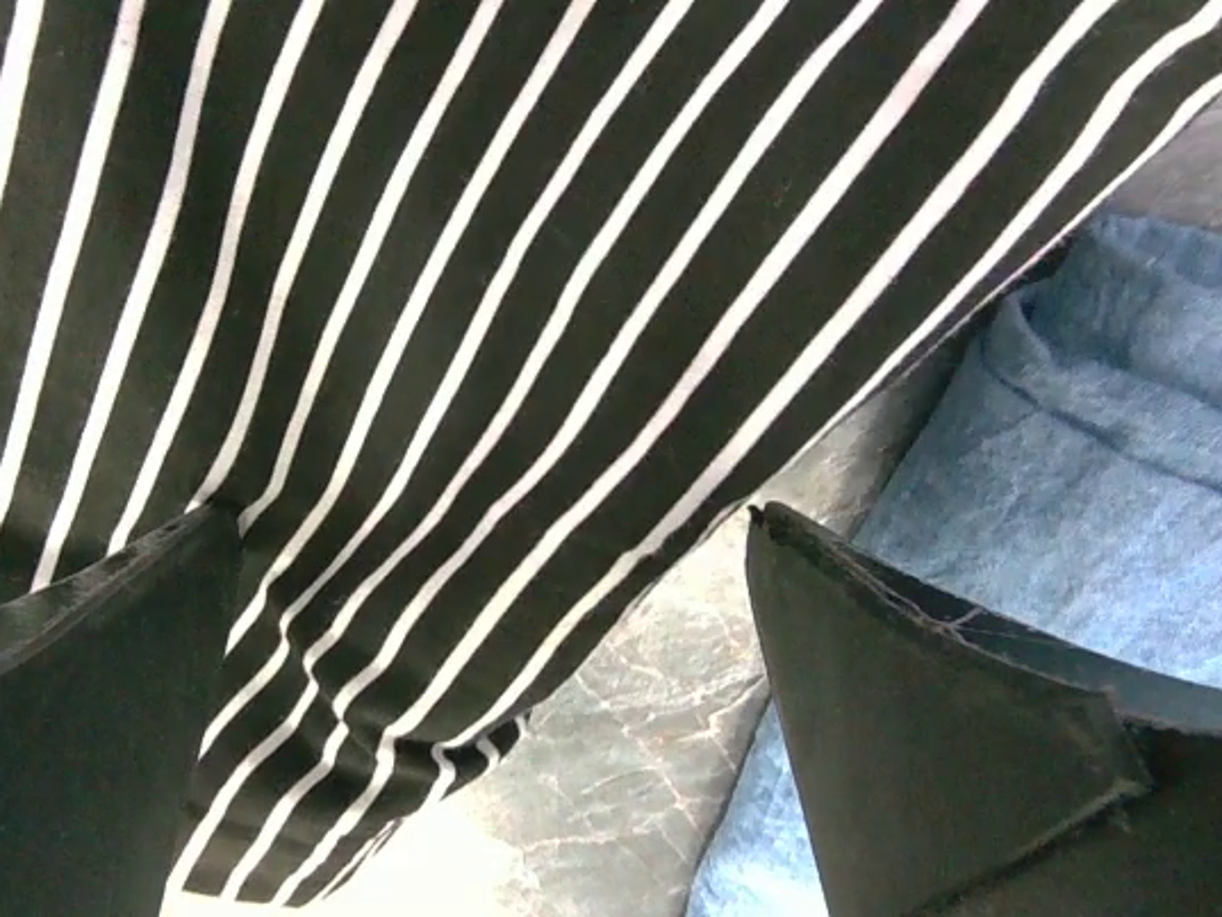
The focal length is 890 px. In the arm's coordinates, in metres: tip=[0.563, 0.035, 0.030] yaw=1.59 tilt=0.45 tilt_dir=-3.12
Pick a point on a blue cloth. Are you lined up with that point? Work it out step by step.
Blue cloth: at (1059, 497)
Spot straight below the gripper: (489, 529)
Gap right in the picture ≈ 0.087 m
Gap up in the picture ≈ 0.012 m
Picture right, in the arm's axes = (cos(yaw), sin(yaw)) = (cos(1.59), sin(1.59)) = (-0.019, 1.000)
Picture up, in the arm's axes = (-sin(yaw), cos(yaw)) = (-1.000, -0.019)
Move = gap right × picture right + gap up × picture up = 0.087 × (-0.019, 1.000) + 0.012 × (-1.000, -0.019) = (-0.014, 0.087) m
Target = tip + move = (0.563, 0.035) + (-0.014, 0.087) = (0.549, 0.122) m
Length of the move = √((-0.014)² + 0.087²) = 0.088 m
Lined up (within 0.02 m)? 0.088 ≥ 0.02, so no
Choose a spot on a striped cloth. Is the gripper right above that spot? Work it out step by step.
Striped cloth: at (451, 230)
Spot straight below the gripper: (489, 529)
Gap right in the picture ≈ -0.006 m
Gap up in the picture ≈ 0.050 m
Picture right, in the arm's axes = (cos(yaw), sin(yaw)) = (cos(1.59), sin(1.59)) = (-0.019, 1.000)
Picture up, in the arm's axes = (-sin(yaw), cos(yaw)) = (-1.000, -0.019)
Move = gap right × picture right + gap up × picture up = -0.006 × (-0.019, 1.000) + 0.050 × (-1.000, -0.019) = (-0.050, -0.007) m
Target = tip + move = (0.563, 0.035) + (-0.050, -0.007) = (0.513, 0.028) m
Length of the move = √((-0.050)² + (-0.007)²) = 0.050 m
Lined up (within 0.02 m)? 0.050 ≥ 0.02, so no
